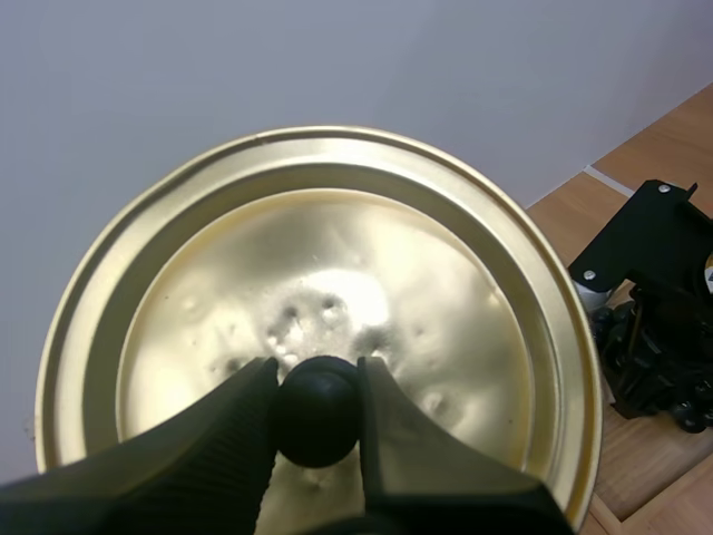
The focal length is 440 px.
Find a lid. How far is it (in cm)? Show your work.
Location: (295, 244)
Edges: (70, 284), (590, 340)
Span in the image = √((590 - 70)² + (340 - 284)²) = 523 px
True span ≈ 16.4 cm
Depth = focal length × true span / span in the image = 440 × 16.4 / 523 = 13.8 cm
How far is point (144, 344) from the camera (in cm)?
14.6
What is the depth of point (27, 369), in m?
0.336
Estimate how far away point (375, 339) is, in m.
0.146
